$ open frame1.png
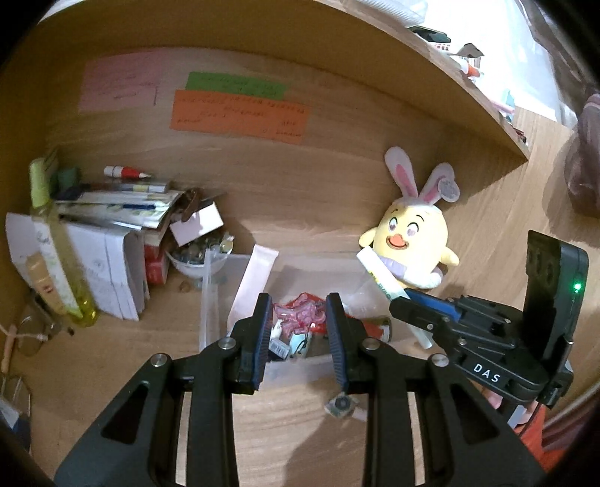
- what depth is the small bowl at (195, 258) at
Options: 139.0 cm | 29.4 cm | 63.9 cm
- 29.4 cm
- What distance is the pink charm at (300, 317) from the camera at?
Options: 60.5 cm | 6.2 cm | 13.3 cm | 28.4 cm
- 28.4 cm
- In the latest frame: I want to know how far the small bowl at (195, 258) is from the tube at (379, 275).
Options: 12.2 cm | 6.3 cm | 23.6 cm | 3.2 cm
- 23.6 cm
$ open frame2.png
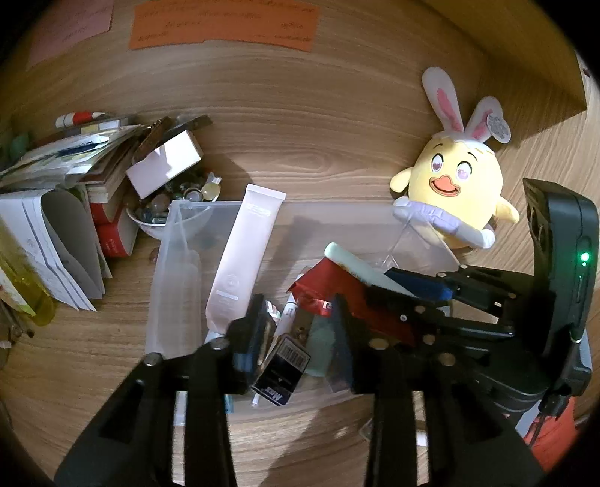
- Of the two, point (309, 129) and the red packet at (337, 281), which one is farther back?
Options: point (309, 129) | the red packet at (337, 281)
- point (309, 129)
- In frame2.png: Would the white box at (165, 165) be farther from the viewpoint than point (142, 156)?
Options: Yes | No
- Yes
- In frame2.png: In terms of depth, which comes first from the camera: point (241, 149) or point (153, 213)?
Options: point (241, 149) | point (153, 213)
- point (153, 213)
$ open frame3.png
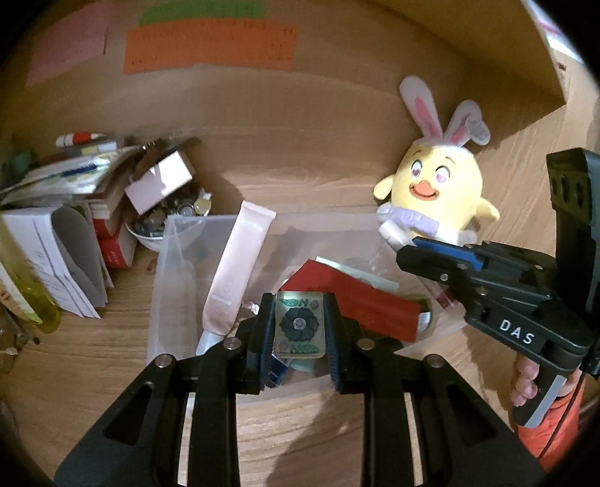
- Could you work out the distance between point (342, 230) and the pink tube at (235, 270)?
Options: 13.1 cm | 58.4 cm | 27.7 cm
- 13.1 cm
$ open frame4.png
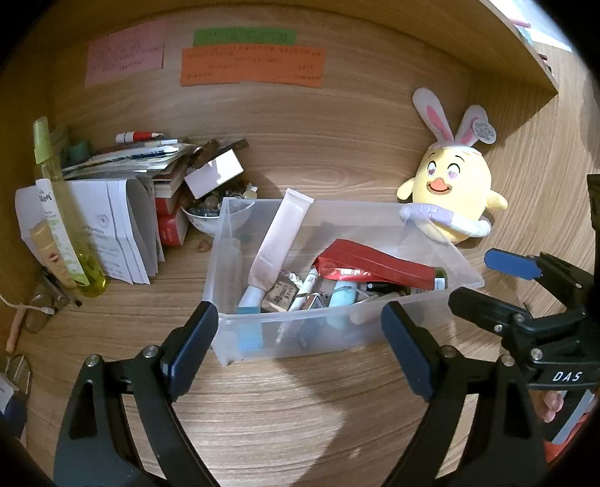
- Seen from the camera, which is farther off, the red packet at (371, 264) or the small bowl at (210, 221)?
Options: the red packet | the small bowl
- the small bowl
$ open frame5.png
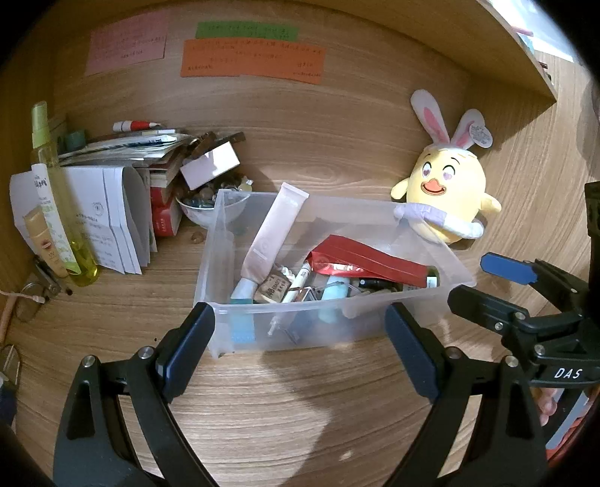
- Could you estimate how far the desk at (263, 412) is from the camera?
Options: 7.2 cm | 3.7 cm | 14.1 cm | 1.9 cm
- 14.1 cm
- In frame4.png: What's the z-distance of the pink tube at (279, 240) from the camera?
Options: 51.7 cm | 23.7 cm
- 23.7 cm
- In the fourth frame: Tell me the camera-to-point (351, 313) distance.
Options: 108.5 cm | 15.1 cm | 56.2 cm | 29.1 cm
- 15.1 cm
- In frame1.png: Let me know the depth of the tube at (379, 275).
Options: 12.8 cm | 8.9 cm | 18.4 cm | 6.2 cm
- 18.4 cm
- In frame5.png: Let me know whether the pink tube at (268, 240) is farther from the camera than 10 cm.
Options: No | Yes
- Yes
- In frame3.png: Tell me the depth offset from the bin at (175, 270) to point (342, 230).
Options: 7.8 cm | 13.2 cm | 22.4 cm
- 7.8 cm
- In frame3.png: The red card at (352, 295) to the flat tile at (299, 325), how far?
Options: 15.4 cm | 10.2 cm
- 10.2 cm
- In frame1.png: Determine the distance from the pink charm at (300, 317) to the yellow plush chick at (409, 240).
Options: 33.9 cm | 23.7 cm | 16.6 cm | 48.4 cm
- 23.7 cm
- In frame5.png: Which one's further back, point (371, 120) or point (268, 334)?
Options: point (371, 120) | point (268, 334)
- point (371, 120)
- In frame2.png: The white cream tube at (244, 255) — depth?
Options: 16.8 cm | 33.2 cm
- 16.8 cm
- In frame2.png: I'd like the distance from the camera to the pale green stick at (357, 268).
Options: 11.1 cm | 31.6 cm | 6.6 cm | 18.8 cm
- 18.8 cm
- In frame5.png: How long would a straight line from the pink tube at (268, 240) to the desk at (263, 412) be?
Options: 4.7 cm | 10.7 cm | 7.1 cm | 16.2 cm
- 16.2 cm
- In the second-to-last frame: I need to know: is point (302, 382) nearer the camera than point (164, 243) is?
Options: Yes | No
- Yes
